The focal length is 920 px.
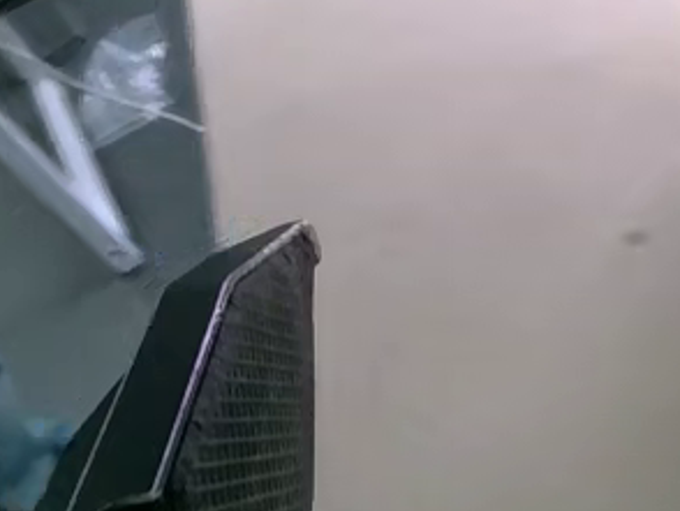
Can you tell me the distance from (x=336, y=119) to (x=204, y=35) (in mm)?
141

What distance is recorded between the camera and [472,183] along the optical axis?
38.1 centimetres

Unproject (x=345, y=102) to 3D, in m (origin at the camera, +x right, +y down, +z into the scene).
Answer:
(0.003, -0.076, 0.452)

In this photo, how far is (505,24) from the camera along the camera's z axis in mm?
445

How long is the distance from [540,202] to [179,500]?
1.019ft

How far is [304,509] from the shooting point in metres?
0.089

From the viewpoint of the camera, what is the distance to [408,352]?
0.336 meters

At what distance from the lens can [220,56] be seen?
1.714 feet

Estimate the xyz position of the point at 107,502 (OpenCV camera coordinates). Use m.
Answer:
(-0.015, 0.016, 0.064)

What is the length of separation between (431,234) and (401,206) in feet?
0.078

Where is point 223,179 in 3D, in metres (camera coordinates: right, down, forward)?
(-0.055, -0.037, 0.447)

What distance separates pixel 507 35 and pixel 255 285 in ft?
1.248

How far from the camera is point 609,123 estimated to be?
0.374 meters

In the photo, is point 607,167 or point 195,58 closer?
point 607,167

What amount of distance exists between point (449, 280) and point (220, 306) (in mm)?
277

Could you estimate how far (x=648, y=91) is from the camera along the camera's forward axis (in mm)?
378

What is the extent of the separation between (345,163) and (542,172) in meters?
0.095

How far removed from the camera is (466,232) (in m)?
0.364

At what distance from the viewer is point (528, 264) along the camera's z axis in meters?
0.342
